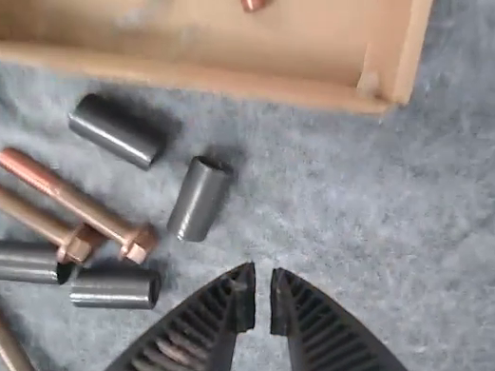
need distance the cardboard box near [203, 73] to the sleeve near [198, 197]
[centimeters] Round it.

5 centimeters

How much jaw opening does the sleeve require in centimeters? Round it.

2 centimeters

depth of the sleeve
[centimeters] Round it.

17 centimeters

The sleeve — real length in centimeters? Round it.

4 centimeters

If I'm looking through this camera, how far away is the cardboard box in centimeters? Round it.

16 centimeters

